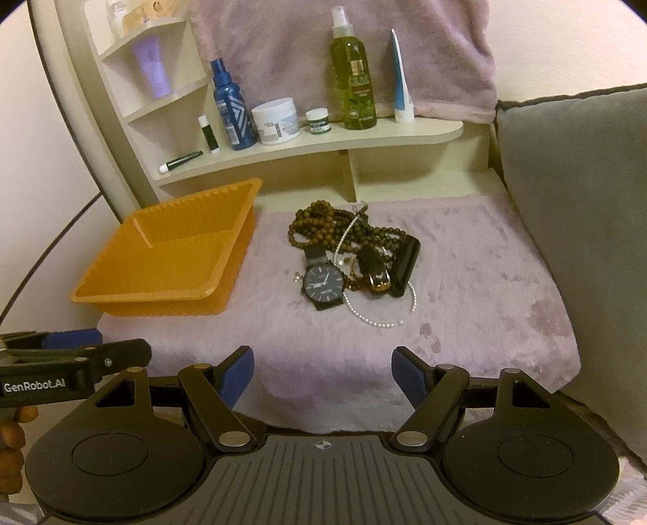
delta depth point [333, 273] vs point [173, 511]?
28 centimeters.
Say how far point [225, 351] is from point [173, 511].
27 centimeters.
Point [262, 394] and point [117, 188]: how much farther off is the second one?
25 centimeters.
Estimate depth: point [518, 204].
33 centimeters.
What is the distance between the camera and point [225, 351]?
29 centimeters.
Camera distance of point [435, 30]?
28 centimeters.
